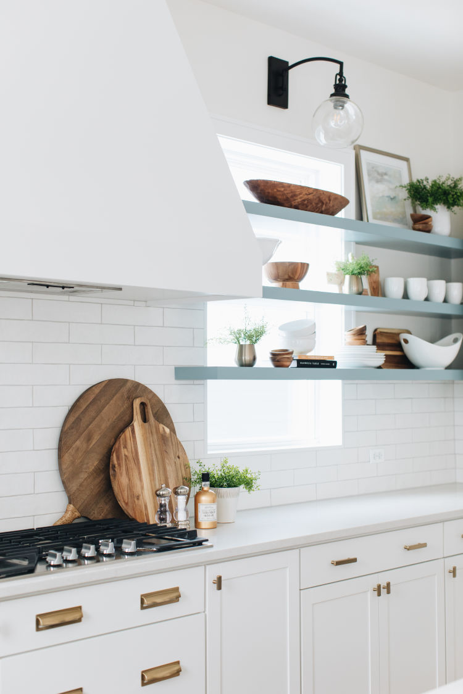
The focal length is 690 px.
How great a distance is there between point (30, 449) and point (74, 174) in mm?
1031

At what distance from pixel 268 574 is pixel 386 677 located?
782 mm

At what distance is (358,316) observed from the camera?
3490 mm

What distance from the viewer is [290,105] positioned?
326 cm

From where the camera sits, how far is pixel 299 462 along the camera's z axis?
10.6ft

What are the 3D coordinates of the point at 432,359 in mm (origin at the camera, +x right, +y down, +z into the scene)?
(1037, 67, 3561)

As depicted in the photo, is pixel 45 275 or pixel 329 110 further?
pixel 329 110

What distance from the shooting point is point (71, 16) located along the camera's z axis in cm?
199

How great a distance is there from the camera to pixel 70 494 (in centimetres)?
251

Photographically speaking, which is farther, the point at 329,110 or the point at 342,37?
the point at 342,37

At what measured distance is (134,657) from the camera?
2035 millimetres

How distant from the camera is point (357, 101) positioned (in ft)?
11.6

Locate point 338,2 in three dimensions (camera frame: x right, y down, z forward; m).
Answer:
(0.46, -1.48, 2.95)

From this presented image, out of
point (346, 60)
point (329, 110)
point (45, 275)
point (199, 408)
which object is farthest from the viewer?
point (346, 60)

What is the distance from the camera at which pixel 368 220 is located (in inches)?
137

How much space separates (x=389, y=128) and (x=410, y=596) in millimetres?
2360

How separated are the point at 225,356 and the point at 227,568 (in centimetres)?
113

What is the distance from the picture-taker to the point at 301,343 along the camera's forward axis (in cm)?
308

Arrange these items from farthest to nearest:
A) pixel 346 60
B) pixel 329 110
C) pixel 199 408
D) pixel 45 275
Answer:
pixel 346 60 → pixel 199 408 → pixel 329 110 → pixel 45 275

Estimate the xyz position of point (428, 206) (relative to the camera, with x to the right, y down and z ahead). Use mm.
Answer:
(1015, -723, 3561)

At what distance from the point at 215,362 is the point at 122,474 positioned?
79 centimetres

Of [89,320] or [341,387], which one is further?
[341,387]

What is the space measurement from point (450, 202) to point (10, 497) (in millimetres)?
2578
